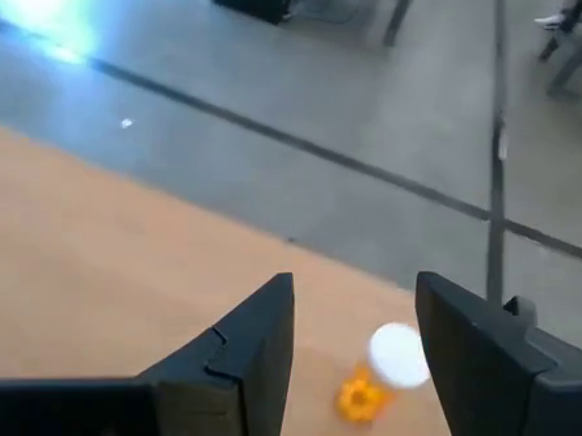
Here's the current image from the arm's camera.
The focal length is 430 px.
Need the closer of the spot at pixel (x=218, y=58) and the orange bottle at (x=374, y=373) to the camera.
That's the orange bottle at (x=374, y=373).
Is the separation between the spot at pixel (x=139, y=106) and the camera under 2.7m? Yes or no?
Yes
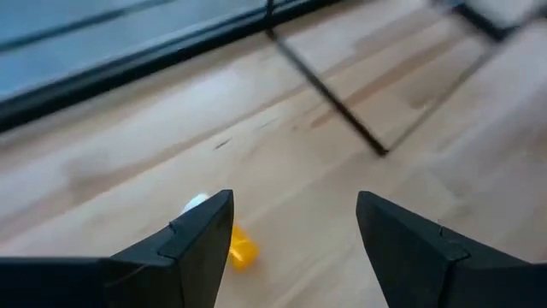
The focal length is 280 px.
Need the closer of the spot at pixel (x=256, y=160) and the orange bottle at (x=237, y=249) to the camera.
That's the orange bottle at (x=237, y=249).
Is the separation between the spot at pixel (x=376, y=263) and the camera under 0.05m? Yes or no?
No
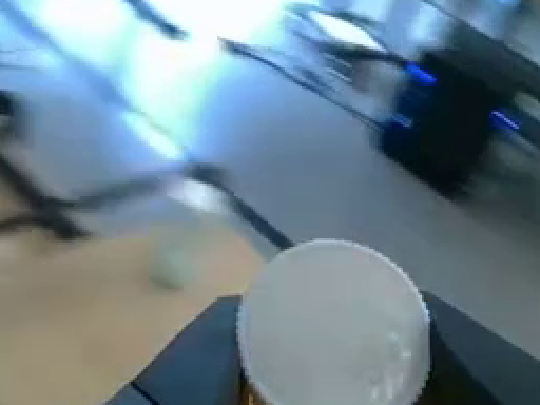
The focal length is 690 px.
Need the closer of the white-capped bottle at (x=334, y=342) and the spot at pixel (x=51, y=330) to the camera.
That's the white-capped bottle at (x=334, y=342).
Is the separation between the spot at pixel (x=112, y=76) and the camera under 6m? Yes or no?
Yes
